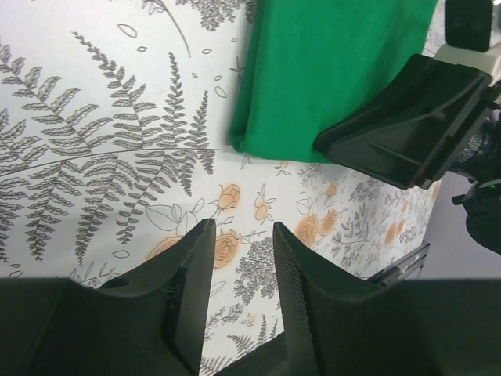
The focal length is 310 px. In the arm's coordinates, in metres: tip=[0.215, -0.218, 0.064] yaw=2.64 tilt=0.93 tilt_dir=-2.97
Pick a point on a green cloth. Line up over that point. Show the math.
Green cloth: at (322, 56)
Going straight down, the gripper lands at: (182, 201)
Offset right in the picture ≈ 0.111 m
Offset up in the picture ≈ 0.083 m
Picture right, in the arm's axes = (cos(yaw), sin(yaw)) = (cos(2.64), sin(2.64)) = (-0.877, 0.481)
Picture up, in the arm's axes = (-sin(yaw), cos(yaw)) = (-0.481, -0.877)
Move = offset right * picture right + offset up * picture up = 0.111 * (-0.877, 0.481) + 0.083 * (-0.481, -0.877) = (-0.137, -0.019) m
New position = tip + move = (0.215, -0.218) + (-0.137, -0.019) = (0.078, -0.237) m
Distance to move = sqrt((-0.137)^2 + (-0.019)^2) = 0.138 m
Lined up already (within 0.02 m)? 0.138 >= 0.02, so no
